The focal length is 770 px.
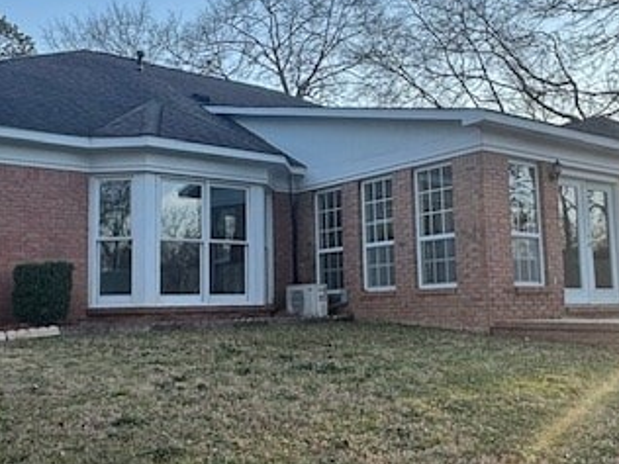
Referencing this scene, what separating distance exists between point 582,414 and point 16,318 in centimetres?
778

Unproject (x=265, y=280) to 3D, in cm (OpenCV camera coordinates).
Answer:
(-77, 84, 1331)

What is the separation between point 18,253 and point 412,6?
20588 millimetres

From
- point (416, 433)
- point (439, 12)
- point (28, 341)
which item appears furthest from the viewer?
point (439, 12)

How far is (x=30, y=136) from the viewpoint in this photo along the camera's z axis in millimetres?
11144

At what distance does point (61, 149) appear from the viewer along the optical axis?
11.6 metres

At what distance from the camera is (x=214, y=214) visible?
12697 millimetres

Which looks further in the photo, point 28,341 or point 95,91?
point 95,91

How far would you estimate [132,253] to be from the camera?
1183 centimetres

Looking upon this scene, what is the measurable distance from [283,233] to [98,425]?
9099 millimetres

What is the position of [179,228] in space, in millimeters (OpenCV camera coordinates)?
(-2075, -66, 12230)

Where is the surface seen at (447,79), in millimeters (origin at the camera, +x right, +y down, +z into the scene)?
(5025, -5582, 28159)

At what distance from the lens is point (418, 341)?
30.8 feet

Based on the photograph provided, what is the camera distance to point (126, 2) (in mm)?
32571

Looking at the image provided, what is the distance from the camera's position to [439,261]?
11.5 meters

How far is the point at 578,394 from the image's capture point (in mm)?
6480

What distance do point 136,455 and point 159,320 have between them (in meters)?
7.51

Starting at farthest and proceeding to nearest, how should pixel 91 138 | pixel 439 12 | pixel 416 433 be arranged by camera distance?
pixel 439 12, pixel 91 138, pixel 416 433

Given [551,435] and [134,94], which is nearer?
[551,435]

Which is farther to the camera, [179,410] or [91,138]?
[91,138]

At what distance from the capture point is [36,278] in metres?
10.3

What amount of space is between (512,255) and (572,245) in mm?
2068

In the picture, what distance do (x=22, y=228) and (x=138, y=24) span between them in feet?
76.3
